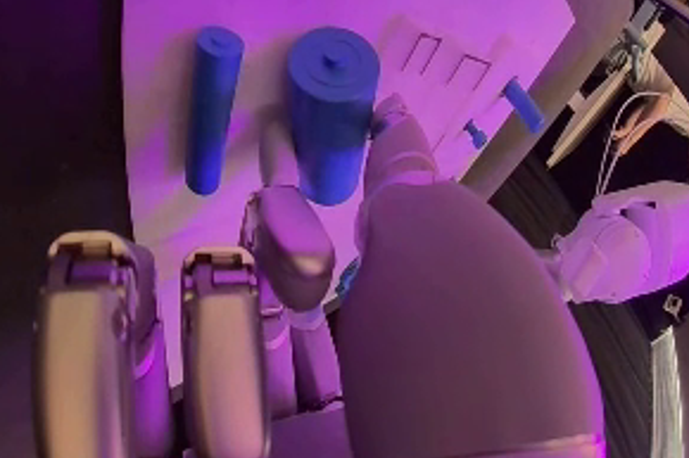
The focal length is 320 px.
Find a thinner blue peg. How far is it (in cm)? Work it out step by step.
Pixel: (212, 107)
Opposite edges: (198, 193), (222, 28)
Apparent size = √((222 - 198)² + (193 - 28)²) = 167 px
Physical size ≈ 4.9 cm
Depth = focal length × physical size / apparent size = 320 × 4.9 / 167 = 9.4 cm
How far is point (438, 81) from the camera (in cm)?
16.2
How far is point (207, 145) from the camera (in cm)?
10.0
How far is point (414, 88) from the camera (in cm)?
16.0
